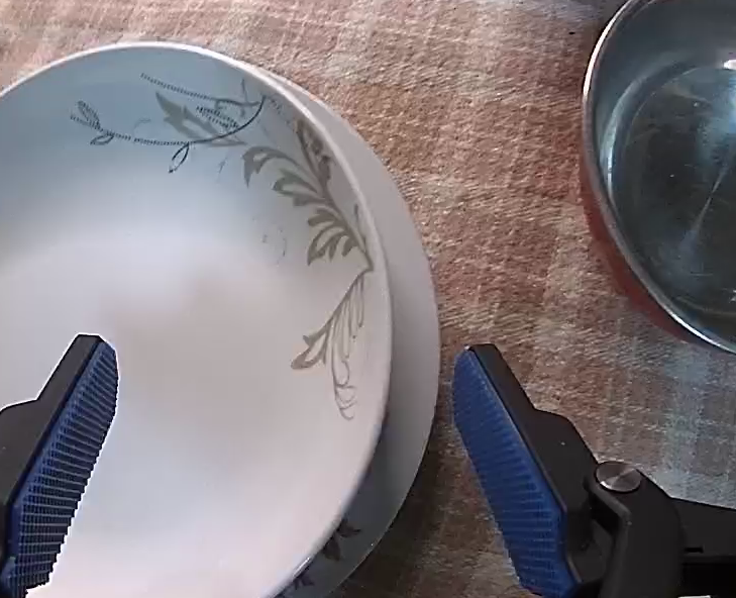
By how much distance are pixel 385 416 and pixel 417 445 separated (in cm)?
2.1

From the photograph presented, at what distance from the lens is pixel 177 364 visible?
0.600 ft

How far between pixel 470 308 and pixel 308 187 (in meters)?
0.067

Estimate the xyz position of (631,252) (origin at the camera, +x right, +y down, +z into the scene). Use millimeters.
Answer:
(63, -9, 139)

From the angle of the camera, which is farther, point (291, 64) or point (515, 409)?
point (291, 64)

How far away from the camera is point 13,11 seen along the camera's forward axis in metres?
0.244

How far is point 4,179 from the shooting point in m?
0.189

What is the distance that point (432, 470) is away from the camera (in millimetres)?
190

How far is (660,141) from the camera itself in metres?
0.173

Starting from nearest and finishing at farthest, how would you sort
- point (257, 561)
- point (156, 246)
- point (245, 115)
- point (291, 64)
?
point (257, 561)
point (245, 115)
point (156, 246)
point (291, 64)

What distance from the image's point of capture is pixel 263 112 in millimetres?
164

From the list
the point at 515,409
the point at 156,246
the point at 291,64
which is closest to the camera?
the point at 515,409

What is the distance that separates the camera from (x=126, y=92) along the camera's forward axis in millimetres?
179

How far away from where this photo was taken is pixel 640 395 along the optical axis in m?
0.186

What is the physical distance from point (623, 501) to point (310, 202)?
114mm

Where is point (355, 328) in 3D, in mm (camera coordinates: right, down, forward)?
(-3, 7, 153)

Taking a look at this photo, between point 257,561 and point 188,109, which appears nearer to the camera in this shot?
point 257,561

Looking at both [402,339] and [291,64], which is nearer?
[402,339]

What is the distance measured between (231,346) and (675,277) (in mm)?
134

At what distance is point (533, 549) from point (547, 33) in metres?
0.181

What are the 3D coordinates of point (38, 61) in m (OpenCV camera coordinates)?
(-0.147, -0.104, 0.236)

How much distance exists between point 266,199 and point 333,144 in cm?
3.5

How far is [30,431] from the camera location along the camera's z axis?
0.085 metres
